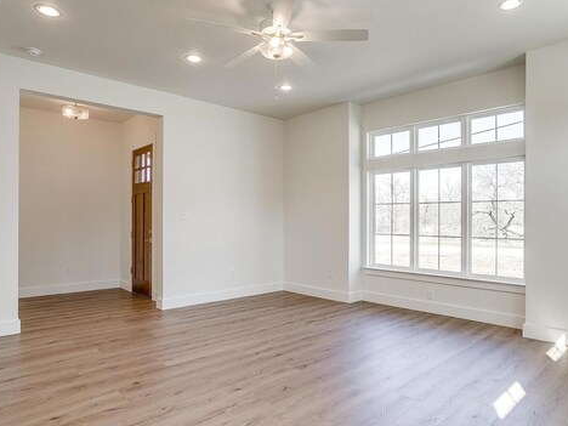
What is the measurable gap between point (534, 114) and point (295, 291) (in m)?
4.38

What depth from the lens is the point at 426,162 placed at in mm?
5190

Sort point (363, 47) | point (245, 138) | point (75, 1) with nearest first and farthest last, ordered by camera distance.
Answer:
point (75, 1)
point (363, 47)
point (245, 138)

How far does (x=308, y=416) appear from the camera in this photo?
7.96 ft

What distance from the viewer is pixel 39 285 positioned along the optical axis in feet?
21.9

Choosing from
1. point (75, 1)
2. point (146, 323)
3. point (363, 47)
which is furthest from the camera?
point (146, 323)

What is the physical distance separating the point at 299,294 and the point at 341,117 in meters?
2.98

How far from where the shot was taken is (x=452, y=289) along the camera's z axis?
485cm

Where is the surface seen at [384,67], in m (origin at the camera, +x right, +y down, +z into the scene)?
(1.17, -1.68, 4.45)

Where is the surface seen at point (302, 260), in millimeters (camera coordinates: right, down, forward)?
(336, 818, 6555)

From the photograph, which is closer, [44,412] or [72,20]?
[44,412]

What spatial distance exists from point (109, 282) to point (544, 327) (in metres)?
6.95

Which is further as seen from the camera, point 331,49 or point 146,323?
point 146,323

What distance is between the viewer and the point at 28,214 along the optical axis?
6.63 m

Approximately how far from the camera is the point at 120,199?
7536 millimetres

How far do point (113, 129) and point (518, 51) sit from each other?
21.7 feet

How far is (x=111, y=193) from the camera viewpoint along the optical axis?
24.4ft

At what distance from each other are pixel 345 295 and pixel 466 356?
8.21 feet

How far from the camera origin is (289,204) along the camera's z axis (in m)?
6.85

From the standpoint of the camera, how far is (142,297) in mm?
6385

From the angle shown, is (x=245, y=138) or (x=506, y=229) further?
(x=245, y=138)

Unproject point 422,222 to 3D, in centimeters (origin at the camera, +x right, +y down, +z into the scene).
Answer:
(196, 14, 528)

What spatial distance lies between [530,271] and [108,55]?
5048 mm
